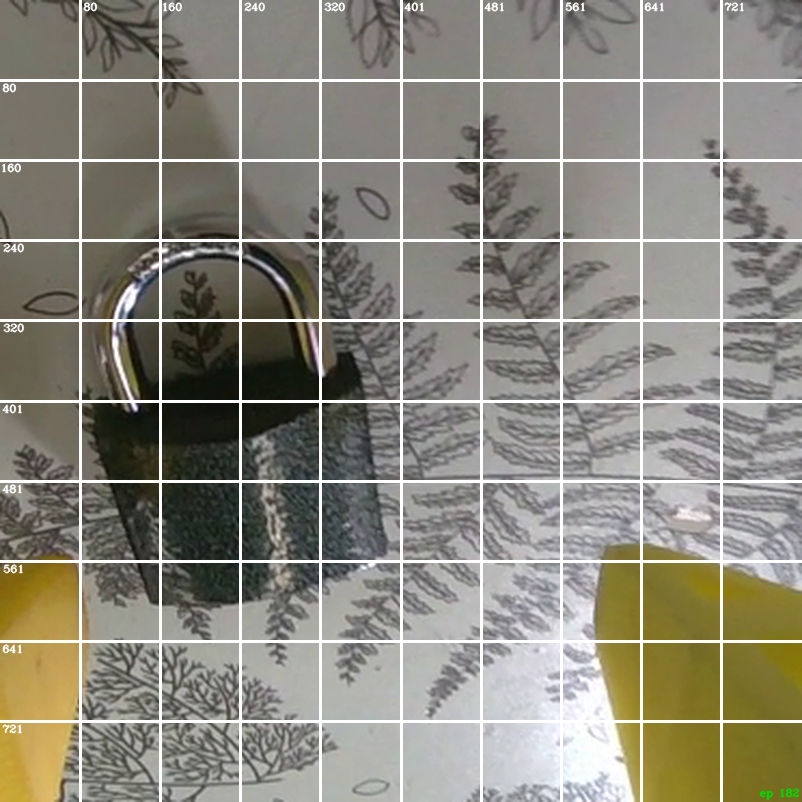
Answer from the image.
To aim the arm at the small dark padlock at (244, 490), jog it 11 millimetres left and 9 millimetres up.
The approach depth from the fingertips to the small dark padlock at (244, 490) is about 7 millimetres.
